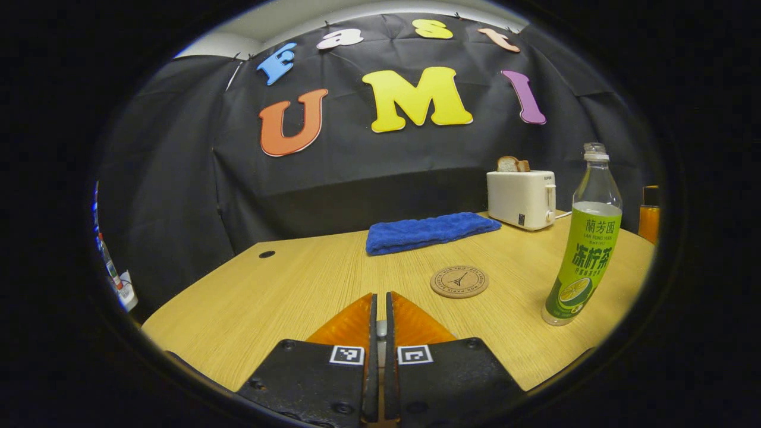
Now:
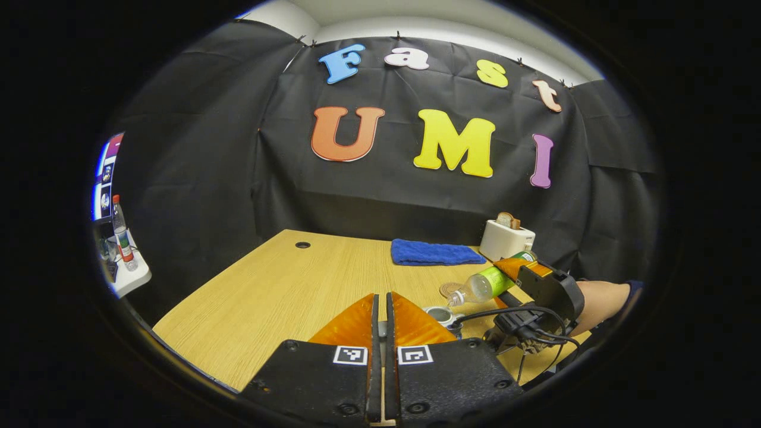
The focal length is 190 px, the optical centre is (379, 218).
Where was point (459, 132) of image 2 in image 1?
[415, 84]
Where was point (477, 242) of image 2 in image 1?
[485, 206]
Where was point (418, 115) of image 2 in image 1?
[362, 81]
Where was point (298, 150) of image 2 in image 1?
[249, 155]
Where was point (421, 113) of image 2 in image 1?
[365, 78]
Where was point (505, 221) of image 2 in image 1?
[509, 166]
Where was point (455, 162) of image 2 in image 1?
[421, 116]
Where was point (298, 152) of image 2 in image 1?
[250, 157]
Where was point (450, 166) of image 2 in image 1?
[418, 121]
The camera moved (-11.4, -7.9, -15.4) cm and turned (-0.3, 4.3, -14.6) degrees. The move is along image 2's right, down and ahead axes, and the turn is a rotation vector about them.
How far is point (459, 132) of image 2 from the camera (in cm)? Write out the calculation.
Match in image 1: (415, 84)
Lens distortion: too large to triangulate
Estimated depth ~ 65.0 cm
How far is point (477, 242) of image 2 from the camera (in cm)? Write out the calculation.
Match in image 1: (485, 206)
Lens distortion: too large to triangulate
Estimated depth ~ 71.9 cm
